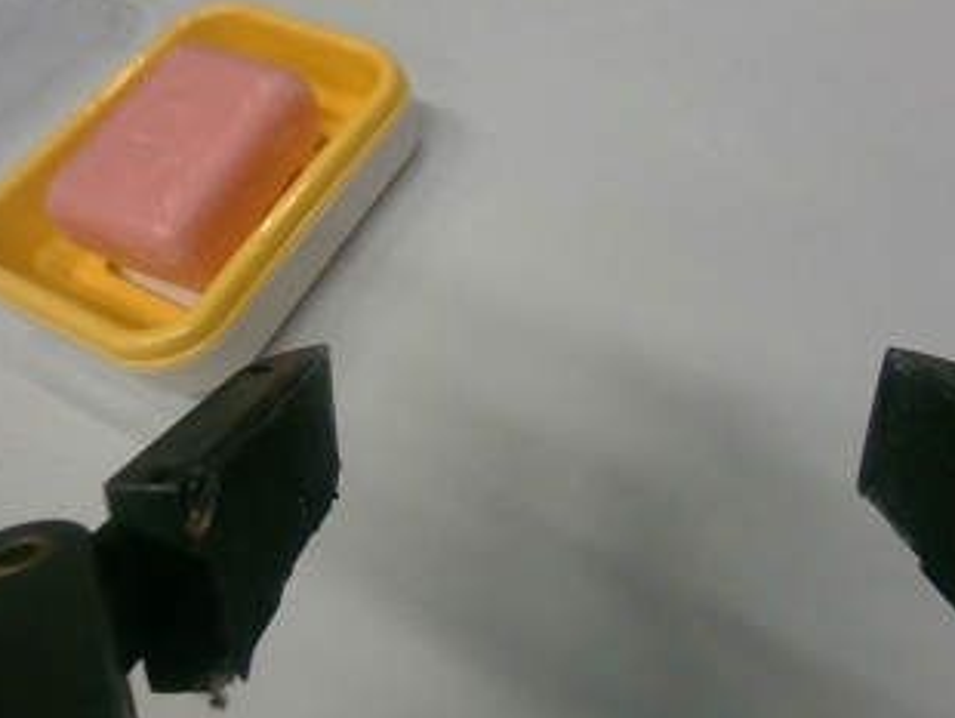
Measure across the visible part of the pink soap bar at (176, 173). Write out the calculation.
True size ≈ 7.7 cm
Edges: (109, 258), (265, 63)
Apparent size = sqrt((265 - 109)^2 + (258 - 63)^2) = 250 px
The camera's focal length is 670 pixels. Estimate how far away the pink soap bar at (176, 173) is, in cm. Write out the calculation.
Distance from the camera = focal length * true size / apparent size = 670 * 7.7 / 250 = 20.6 cm
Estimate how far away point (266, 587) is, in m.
0.075
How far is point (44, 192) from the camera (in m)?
0.209
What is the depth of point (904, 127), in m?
0.245
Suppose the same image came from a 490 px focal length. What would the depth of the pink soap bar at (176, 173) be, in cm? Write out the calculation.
Distance from the camera = focal length * true size / apparent size = 490 * 7.7 / 250 = 15.1 cm
